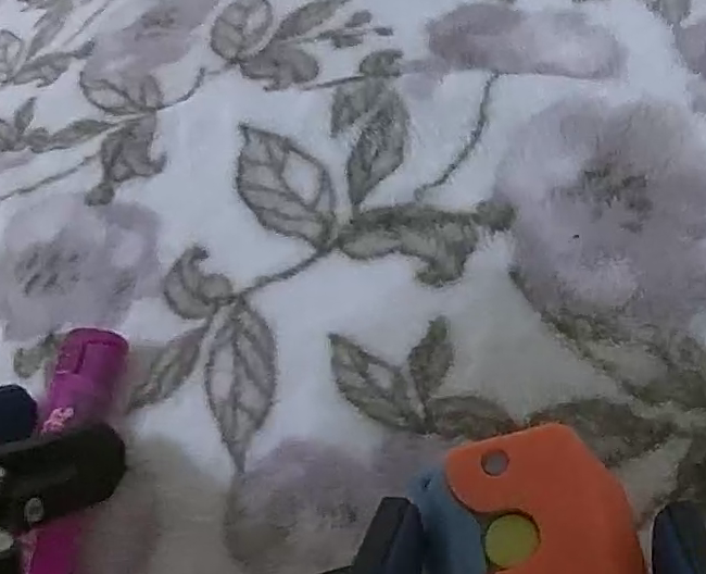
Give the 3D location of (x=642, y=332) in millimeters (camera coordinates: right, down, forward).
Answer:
(67, 10, 144)

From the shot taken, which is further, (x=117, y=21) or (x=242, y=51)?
(x=117, y=21)

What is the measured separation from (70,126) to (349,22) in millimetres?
113

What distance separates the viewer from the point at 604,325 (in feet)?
0.484

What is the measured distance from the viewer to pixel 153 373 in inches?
6.72

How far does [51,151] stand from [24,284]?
6.0cm

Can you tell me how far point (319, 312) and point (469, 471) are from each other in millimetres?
67

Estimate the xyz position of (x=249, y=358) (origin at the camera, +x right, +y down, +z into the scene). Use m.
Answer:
(-0.026, 0.017, 0.166)

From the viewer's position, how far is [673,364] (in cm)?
13.8

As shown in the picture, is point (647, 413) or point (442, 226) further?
point (442, 226)

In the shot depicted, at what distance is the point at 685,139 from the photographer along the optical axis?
16.3 centimetres

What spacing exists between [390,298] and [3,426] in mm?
110

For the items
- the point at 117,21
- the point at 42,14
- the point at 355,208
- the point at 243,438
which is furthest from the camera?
the point at 42,14

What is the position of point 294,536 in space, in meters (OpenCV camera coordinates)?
(-0.015, 0.053, 0.139)

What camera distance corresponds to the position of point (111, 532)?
0.150 meters

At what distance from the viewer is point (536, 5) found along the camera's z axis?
0.715ft

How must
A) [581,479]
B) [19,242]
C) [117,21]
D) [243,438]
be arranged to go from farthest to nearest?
[117,21], [19,242], [243,438], [581,479]

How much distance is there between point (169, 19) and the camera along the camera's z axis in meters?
0.265

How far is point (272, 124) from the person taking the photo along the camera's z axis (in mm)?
209

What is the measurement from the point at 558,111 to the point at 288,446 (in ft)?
0.386

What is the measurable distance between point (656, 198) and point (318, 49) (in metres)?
0.129

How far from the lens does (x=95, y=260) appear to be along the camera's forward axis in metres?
0.198

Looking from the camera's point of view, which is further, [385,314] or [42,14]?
[42,14]
